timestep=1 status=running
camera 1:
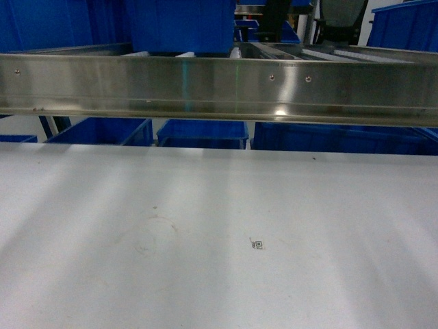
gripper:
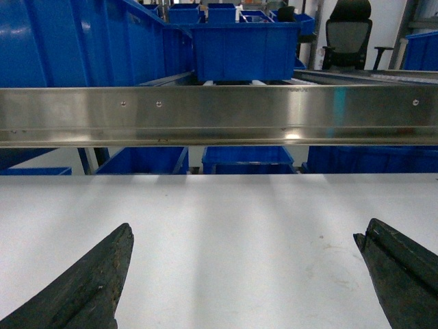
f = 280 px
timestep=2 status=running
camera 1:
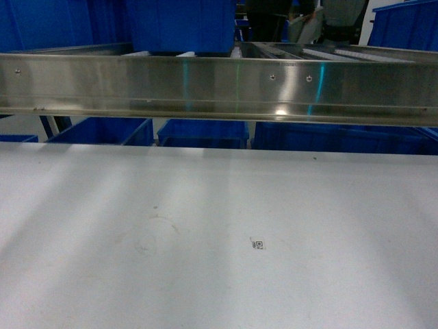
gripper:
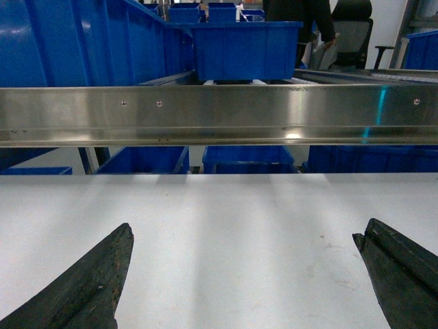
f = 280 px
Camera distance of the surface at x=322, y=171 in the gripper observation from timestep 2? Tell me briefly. Maybe 98.3 cm.
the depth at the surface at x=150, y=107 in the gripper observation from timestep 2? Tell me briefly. 44.5 cm.
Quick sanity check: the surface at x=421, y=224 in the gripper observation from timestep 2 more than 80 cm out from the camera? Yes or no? no
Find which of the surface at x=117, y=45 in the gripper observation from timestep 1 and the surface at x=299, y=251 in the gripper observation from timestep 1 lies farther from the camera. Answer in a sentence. The surface at x=117, y=45 in the gripper observation from timestep 1 is the more distant one.
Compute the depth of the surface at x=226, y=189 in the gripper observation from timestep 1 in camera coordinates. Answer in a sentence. The camera is 50.9 cm from the surface at x=226, y=189 in the gripper observation from timestep 1.
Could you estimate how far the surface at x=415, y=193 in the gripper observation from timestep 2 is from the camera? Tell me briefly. Roughly 49.3 cm from the viewpoint.
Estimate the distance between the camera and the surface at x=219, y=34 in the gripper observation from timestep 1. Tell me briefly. Estimated at 86.9 cm.
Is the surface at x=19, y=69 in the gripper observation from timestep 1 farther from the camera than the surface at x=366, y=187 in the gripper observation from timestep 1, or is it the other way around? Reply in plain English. Looks like the surface at x=366, y=187 in the gripper observation from timestep 1.
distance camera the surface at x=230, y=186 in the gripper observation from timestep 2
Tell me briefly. About 51.6 cm.
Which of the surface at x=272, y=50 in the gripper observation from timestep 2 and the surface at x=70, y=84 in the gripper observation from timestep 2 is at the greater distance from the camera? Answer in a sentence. My answer is the surface at x=272, y=50 in the gripper observation from timestep 2.
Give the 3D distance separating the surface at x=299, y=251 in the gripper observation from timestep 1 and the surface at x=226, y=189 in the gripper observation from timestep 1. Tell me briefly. About 18.1 cm.
